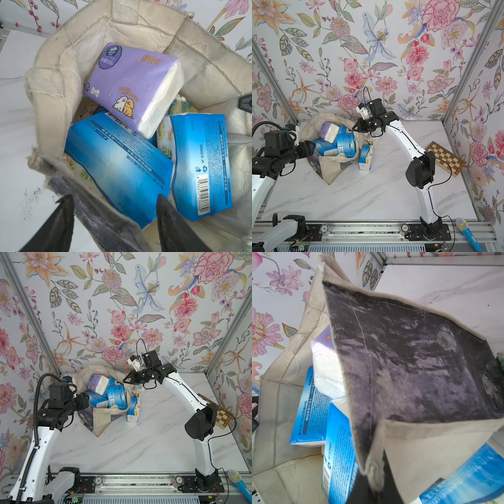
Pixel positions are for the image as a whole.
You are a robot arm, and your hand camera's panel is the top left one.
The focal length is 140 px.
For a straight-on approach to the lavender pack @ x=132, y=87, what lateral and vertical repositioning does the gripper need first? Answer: Move 2.1 cm right and 4.5 cm up.
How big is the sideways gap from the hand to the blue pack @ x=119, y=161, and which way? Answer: Approximately 0.4 cm right.
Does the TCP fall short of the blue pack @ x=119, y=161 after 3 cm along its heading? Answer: yes
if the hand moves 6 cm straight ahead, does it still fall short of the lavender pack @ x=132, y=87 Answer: yes
